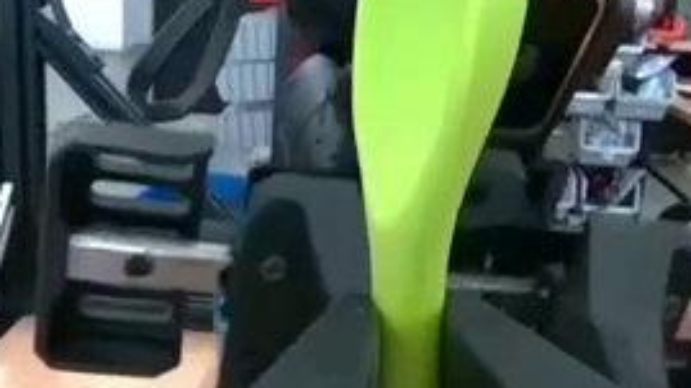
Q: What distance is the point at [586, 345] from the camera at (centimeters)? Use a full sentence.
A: Along the camera's viewing axis, the point at [586, 345] is 16.7 cm out.
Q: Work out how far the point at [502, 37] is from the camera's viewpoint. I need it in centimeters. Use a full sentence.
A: In this image, the depth of the point at [502, 37] is roughly 9.1 cm.
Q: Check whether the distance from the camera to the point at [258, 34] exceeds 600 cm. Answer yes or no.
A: No.
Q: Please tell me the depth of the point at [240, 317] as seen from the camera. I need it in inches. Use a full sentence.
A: From where the picture was taken, the point at [240, 317] is about 6.7 in away.
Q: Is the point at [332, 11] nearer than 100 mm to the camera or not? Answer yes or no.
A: No.
